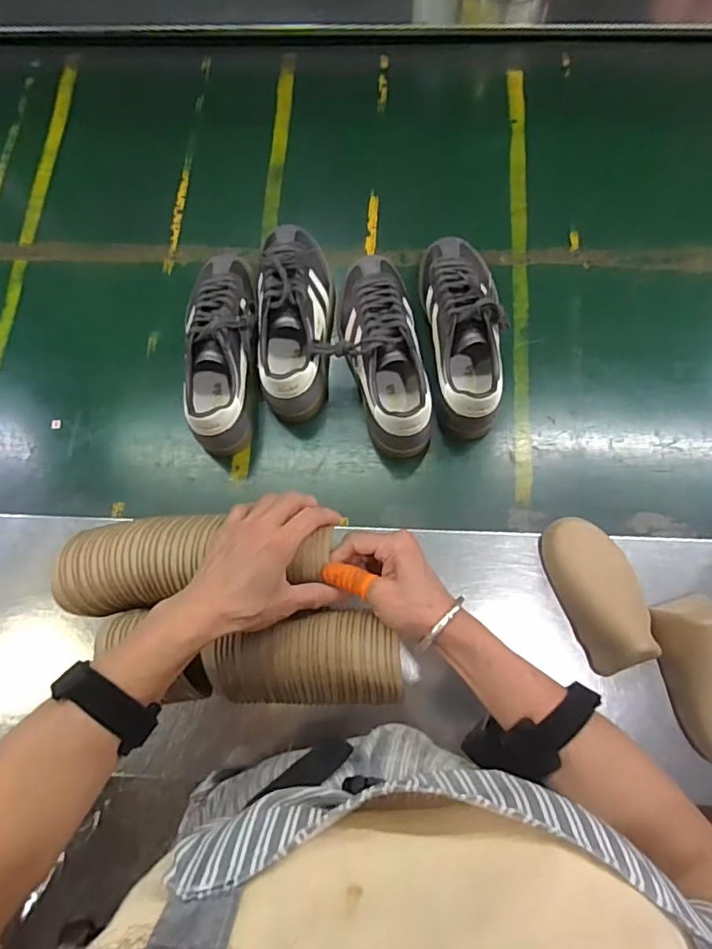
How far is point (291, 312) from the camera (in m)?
0.626
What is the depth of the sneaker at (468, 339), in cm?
64.9
